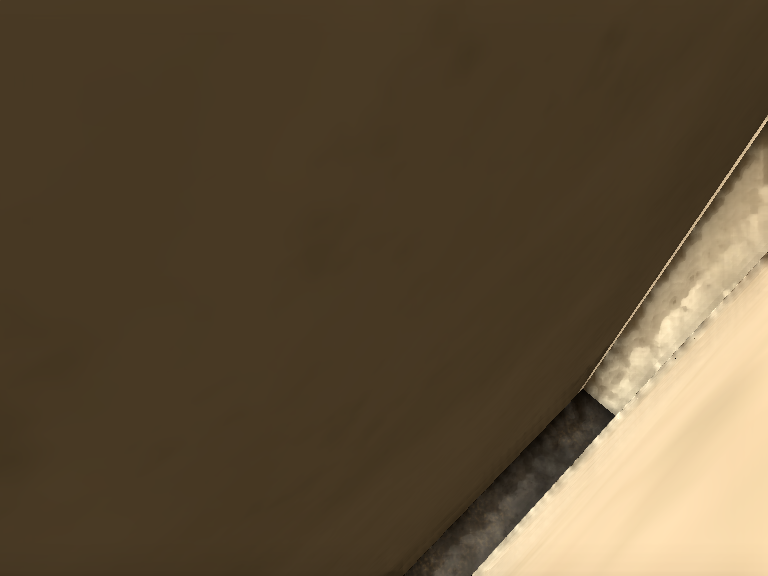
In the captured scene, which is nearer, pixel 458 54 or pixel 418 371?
pixel 458 54

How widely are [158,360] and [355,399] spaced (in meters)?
0.140

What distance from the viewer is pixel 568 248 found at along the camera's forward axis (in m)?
0.379

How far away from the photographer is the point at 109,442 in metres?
0.155

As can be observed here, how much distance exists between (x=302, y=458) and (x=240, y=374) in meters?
0.110

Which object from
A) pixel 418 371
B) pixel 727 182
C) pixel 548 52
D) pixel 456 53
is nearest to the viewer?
pixel 456 53

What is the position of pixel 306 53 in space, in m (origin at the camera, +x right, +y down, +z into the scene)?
(-0.017, -0.052, 0.117)

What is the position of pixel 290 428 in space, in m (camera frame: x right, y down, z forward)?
(-0.042, 0.064, 0.239)

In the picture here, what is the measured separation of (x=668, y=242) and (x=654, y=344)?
0.403 metres

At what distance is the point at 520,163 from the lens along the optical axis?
0.757 ft

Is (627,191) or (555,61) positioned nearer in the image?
(555,61)

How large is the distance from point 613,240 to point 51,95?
1.516 ft

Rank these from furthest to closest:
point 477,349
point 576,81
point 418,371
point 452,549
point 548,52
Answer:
point 452,549
point 477,349
point 418,371
point 576,81
point 548,52

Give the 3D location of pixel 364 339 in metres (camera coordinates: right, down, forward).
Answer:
(-0.009, 0.023, 0.234)

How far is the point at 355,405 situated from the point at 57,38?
22.3 centimetres

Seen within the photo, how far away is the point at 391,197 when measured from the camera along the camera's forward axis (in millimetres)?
177

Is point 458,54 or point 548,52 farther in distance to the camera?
point 548,52

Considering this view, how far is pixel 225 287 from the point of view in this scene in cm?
14.7

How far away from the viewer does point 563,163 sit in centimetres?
26.7

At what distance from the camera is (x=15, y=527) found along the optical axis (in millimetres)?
150

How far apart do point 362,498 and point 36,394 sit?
339mm

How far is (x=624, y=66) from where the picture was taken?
0.243 m

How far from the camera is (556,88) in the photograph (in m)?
0.210
